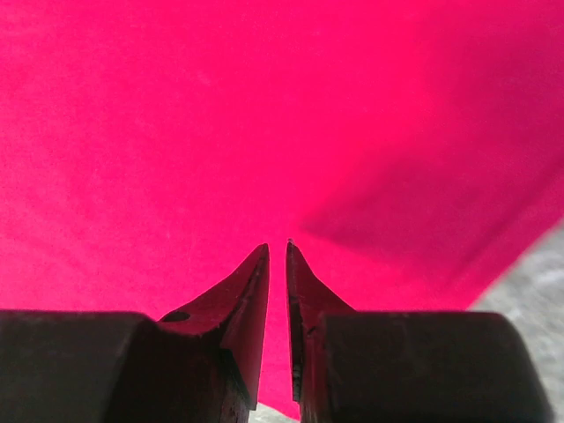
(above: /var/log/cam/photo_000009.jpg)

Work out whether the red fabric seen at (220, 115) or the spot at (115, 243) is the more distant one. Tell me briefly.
Farther: the spot at (115, 243)
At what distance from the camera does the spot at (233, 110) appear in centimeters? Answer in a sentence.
I'd say 13.6 cm.
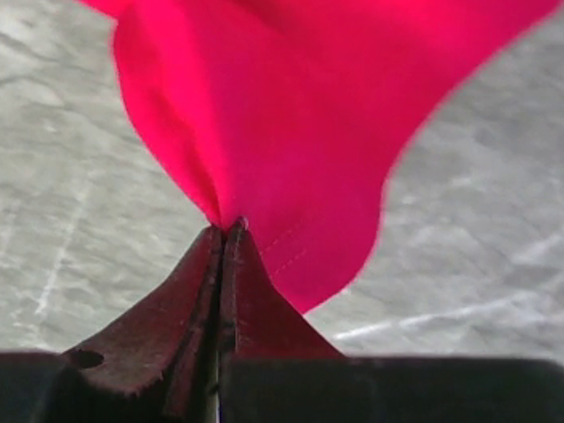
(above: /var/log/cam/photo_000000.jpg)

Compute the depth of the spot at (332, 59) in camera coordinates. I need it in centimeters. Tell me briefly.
Close to 18.8 cm.
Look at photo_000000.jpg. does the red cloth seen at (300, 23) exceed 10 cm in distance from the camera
yes
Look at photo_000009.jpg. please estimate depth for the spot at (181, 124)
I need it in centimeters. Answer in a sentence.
Its depth is about 14.2 cm.
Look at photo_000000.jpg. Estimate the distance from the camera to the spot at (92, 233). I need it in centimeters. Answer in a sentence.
The spot at (92, 233) sits about 24.7 cm away.
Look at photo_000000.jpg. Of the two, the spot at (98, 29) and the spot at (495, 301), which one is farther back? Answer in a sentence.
The more distant is the spot at (495, 301).
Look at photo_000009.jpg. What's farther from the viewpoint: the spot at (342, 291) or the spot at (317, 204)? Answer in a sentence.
I'd go with the spot at (342, 291).
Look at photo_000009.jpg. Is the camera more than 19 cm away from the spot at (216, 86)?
no
